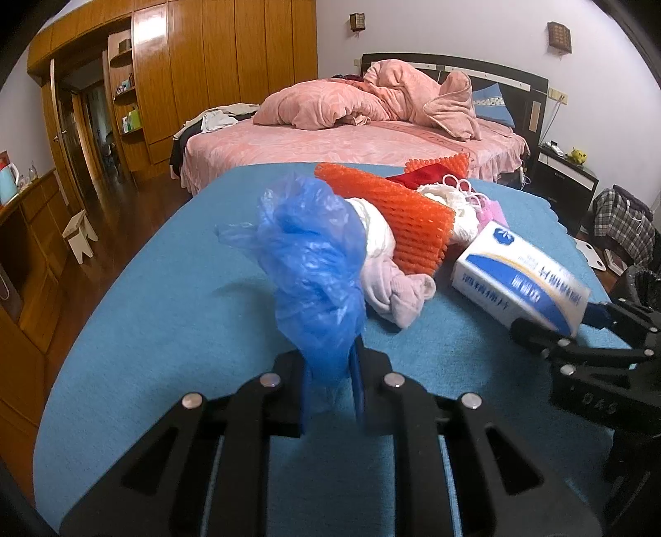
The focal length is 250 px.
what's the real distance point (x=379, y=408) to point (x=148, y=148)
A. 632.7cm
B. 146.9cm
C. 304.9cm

C

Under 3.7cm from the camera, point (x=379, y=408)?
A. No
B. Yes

A

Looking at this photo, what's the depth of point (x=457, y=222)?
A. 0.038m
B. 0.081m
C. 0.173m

C

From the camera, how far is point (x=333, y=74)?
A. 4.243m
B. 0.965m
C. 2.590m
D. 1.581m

C

